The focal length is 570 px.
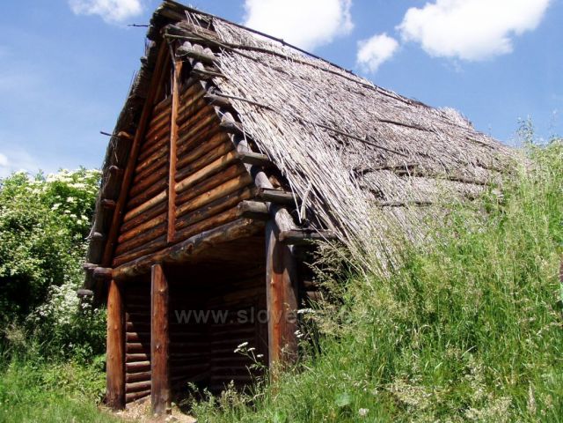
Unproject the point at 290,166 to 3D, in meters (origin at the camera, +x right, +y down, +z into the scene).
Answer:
(0.09, -0.43, 5.46)

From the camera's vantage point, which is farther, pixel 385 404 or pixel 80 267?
pixel 80 267

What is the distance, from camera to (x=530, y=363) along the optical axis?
117 inches

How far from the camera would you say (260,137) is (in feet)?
18.9

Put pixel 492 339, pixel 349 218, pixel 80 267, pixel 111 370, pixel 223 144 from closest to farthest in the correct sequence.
pixel 492 339 → pixel 349 218 → pixel 223 144 → pixel 111 370 → pixel 80 267

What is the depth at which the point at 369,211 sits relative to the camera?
188 inches

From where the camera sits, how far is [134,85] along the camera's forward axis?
8219 mm

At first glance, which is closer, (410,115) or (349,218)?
(349,218)

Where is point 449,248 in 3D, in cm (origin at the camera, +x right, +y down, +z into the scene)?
(113, 25, 387)

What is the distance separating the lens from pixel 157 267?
758 cm

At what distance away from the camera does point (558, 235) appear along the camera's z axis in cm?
380

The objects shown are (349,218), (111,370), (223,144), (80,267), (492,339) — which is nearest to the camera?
(492,339)

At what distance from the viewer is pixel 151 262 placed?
770 cm

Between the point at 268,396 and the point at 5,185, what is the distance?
1232 centimetres

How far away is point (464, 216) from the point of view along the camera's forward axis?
13.6ft

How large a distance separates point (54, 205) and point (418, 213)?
38.6 ft

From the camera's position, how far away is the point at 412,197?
5.32 metres

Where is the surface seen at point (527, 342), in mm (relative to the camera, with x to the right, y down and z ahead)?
(1302, 692, 3039)

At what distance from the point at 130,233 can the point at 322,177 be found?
4176 mm

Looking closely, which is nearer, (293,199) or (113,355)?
(293,199)

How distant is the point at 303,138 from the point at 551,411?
3889 mm

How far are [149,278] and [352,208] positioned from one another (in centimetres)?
505

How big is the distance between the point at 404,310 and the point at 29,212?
9.61 m
